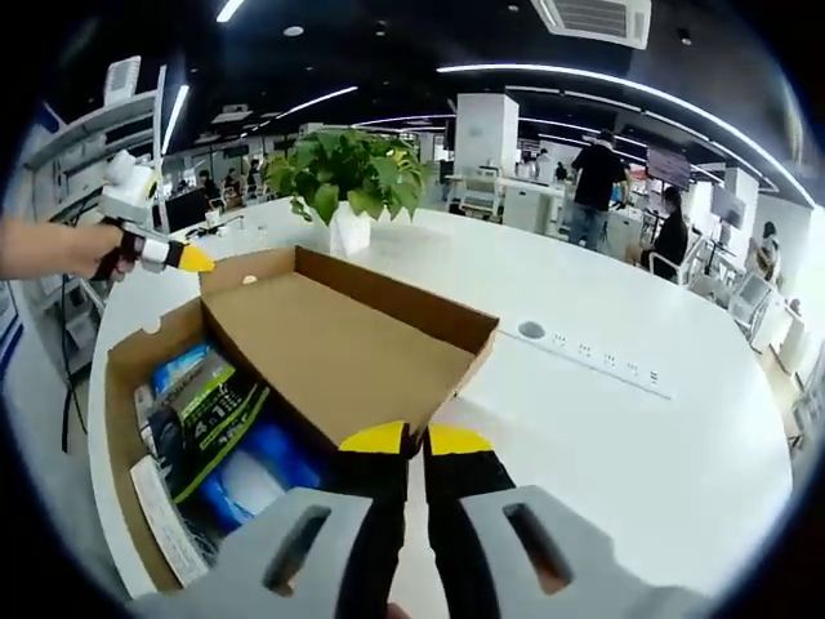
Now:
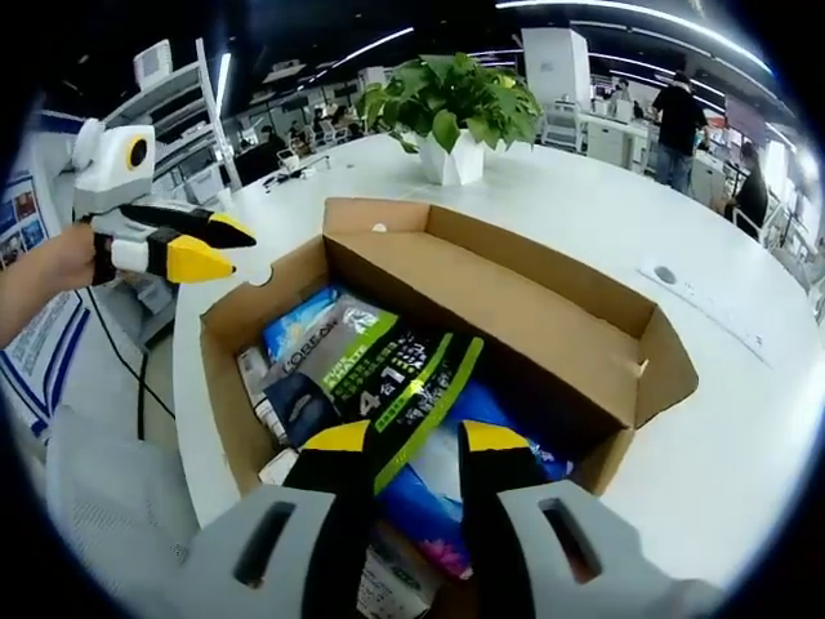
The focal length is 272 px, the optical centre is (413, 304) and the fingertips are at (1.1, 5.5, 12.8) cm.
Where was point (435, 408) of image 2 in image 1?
[234, 436]
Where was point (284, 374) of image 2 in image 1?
[161, 407]
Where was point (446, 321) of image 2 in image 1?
[255, 374]
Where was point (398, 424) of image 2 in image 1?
[213, 446]
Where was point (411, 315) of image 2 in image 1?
[241, 368]
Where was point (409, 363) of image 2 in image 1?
[230, 404]
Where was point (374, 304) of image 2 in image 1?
[225, 359]
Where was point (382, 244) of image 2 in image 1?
[241, 299]
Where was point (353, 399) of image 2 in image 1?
[193, 426]
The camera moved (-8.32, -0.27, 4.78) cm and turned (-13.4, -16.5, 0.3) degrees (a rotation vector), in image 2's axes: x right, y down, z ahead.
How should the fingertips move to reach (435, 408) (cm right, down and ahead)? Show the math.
Match in image 1: (234, 436)
Lens distortion: too large to triangulate
Depth ≈ 13.3 cm
Right of the camera ≈ 1.1 cm
Down from the camera ≈ 5.3 cm
Offset = (right, down, depth) − fingertips = (1.1, 5.3, 13.3) − (1.1, 5.5, 12.8) = (0.0, -0.2, 0.5) cm
Between the fingers? maybe
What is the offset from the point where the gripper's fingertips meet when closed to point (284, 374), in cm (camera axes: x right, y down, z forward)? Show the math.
Match in image 1: (161, 407)
Lens distortion: too large to triangulate
Depth ≈ 20.1 cm
Right of the camera ≈ -10.6 cm
Down from the camera ≈ 5.8 cm
Offset = (right, down, depth) − fingertips = (-10.6, 5.8, 20.1) − (1.1, 5.5, 12.8) = (-11.7, 0.3, 7.3) cm
Between the fingers? no
